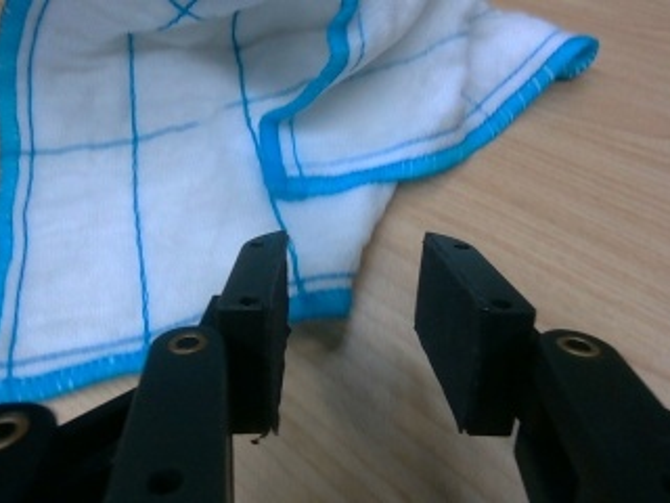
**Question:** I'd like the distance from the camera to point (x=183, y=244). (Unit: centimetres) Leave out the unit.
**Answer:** 14.1

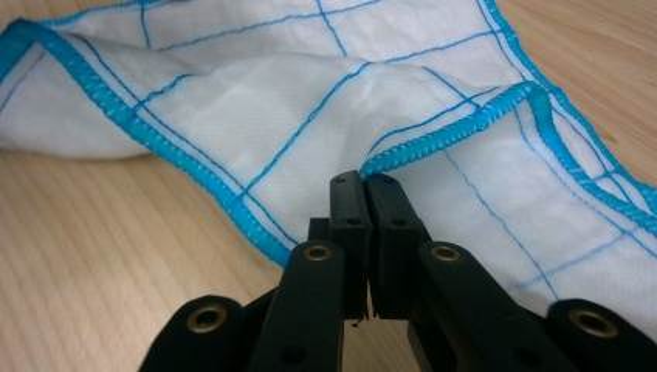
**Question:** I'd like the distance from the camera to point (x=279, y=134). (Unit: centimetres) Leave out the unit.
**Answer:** 13.4

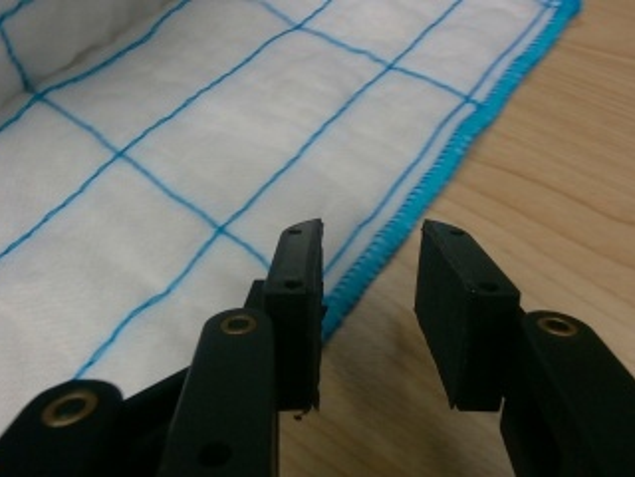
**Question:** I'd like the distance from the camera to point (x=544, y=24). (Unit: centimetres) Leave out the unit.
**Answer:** 18.1

